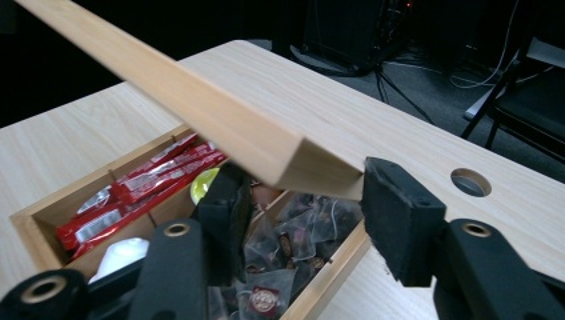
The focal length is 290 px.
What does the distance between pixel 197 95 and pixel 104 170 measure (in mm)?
251

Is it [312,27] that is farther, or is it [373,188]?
[312,27]

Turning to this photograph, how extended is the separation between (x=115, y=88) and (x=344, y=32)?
57.44 inches

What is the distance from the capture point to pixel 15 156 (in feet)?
1.264

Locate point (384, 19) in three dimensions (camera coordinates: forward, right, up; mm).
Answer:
(1656, 589, 806)

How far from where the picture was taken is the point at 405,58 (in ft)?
6.540

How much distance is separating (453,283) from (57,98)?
1131mm

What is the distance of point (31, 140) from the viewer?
40.8 cm

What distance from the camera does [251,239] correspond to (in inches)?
9.50

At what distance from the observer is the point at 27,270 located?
28.1 centimetres

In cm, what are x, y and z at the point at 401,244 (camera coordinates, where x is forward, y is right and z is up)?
(7.2, 3.0, -2.1)

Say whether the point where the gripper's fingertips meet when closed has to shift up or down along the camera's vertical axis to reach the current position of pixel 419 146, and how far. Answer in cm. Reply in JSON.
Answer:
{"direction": "up", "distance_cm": 2.7}

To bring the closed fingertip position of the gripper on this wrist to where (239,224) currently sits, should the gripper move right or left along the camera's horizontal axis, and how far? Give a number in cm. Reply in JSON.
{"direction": "left", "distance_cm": 2.0}

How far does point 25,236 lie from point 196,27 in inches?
46.75

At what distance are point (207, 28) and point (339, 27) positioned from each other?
0.783 m

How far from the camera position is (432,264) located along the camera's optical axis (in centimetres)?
6.9

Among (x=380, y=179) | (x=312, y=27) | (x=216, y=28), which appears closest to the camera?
(x=380, y=179)

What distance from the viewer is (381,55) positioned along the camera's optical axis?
1.796 m

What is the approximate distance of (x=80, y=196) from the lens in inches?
10.34

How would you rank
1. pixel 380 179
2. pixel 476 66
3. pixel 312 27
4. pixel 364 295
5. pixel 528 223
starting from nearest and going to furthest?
1. pixel 380 179
2. pixel 364 295
3. pixel 528 223
4. pixel 312 27
5. pixel 476 66

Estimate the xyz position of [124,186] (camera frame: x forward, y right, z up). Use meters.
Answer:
(0.254, -0.139, -0.023)

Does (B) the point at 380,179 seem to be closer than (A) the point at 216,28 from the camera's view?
Yes

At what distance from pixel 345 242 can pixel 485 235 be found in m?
0.174

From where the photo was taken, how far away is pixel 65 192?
256 mm

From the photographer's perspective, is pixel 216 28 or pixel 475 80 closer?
pixel 216 28

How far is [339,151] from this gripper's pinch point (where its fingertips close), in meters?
0.311

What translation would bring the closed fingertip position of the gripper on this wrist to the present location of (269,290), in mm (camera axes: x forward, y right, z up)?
(103, -18, -91)
